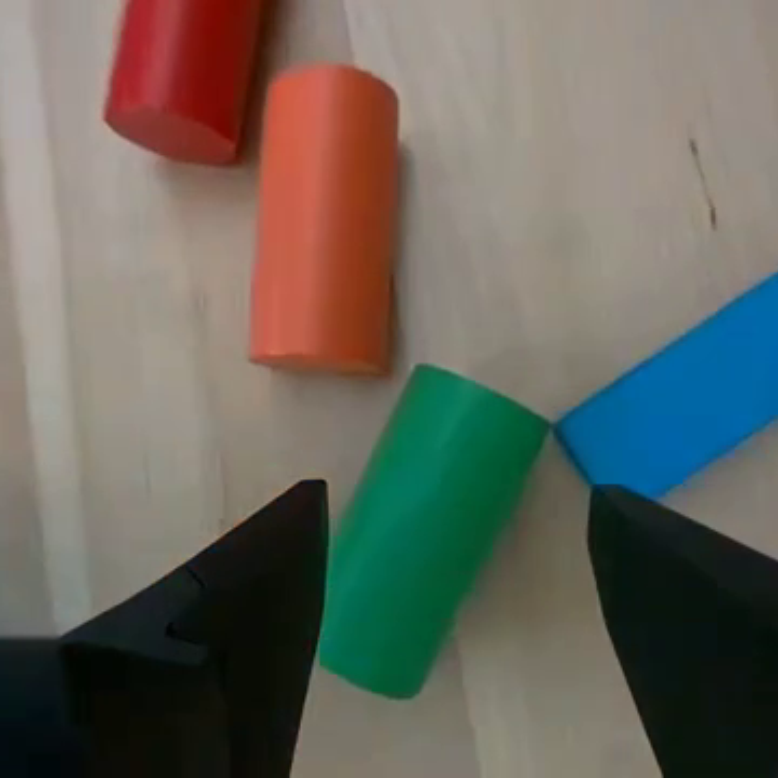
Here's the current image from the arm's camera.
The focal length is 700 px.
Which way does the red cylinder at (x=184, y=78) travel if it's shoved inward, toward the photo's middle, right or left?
right
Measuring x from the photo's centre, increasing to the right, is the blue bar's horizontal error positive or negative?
positive
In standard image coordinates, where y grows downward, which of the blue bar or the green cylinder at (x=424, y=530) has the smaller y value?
the blue bar
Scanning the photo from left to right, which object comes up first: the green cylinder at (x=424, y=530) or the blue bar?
the green cylinder
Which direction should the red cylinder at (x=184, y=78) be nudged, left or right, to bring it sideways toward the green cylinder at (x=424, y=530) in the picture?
right
